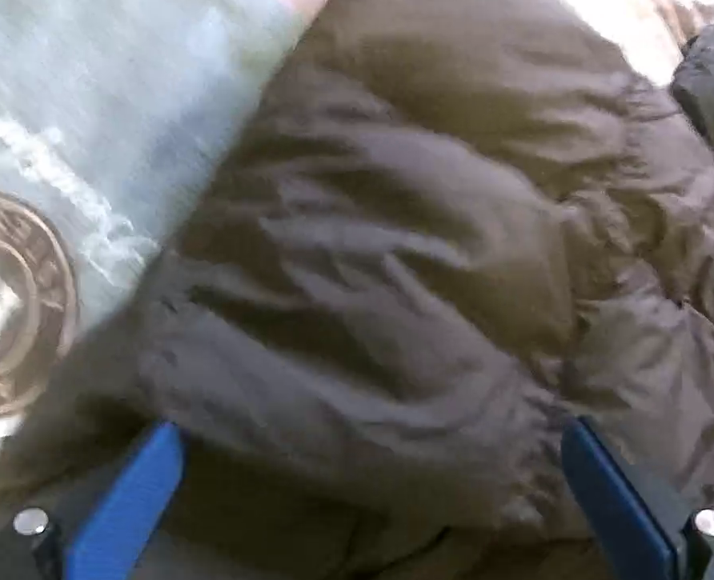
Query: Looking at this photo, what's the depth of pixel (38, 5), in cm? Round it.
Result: Roughly 13 cm from the viewpoint.
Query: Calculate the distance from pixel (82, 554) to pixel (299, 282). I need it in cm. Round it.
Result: I'd say 8 cm.
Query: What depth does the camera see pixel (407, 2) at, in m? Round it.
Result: It's about 0.15 m away.
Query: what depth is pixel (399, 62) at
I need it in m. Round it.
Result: 0.15 m, roughly.
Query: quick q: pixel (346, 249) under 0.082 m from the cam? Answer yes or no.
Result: no
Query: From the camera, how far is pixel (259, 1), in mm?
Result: It's 164 mm away.
